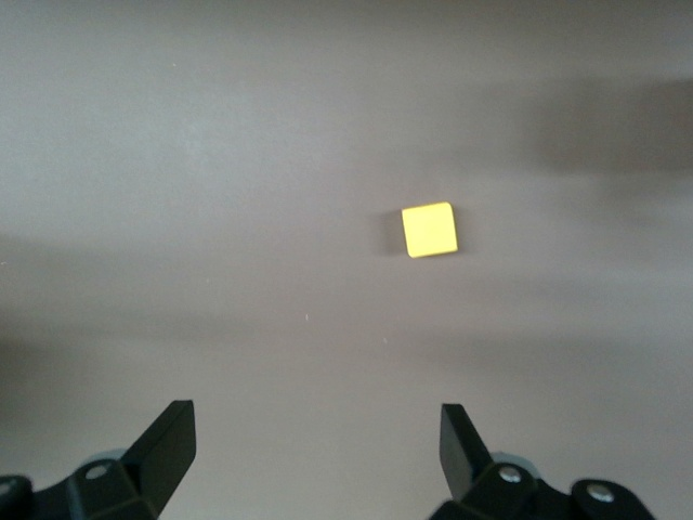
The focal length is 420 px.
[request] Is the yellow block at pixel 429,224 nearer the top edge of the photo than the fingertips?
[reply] yes
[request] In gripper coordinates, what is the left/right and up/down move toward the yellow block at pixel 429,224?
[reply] right 96 millimetres, up 66 millimetres
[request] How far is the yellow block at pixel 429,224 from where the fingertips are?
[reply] about 301 millimetres
